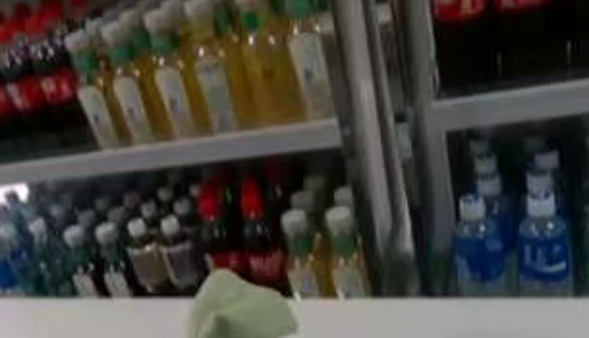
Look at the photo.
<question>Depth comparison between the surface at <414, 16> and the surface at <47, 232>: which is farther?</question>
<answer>surface at <47, 232></answer>
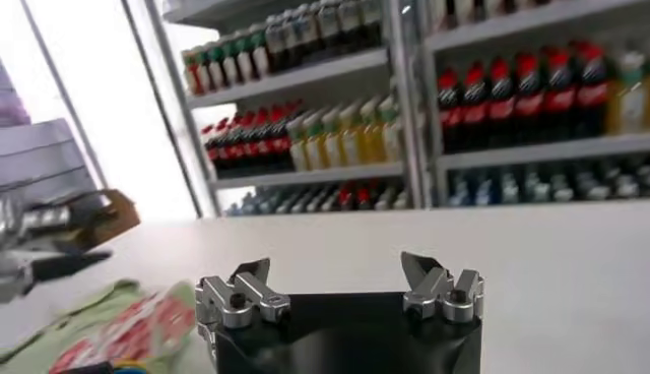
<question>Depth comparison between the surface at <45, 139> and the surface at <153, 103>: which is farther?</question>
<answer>surface at <45, 139></answer>
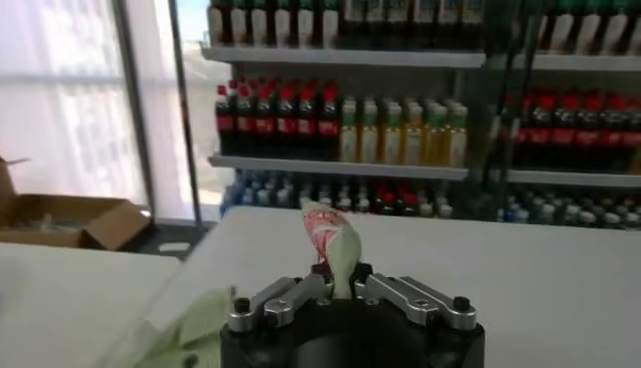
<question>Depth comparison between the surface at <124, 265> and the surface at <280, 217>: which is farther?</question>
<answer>surface at <280, 217></answer>
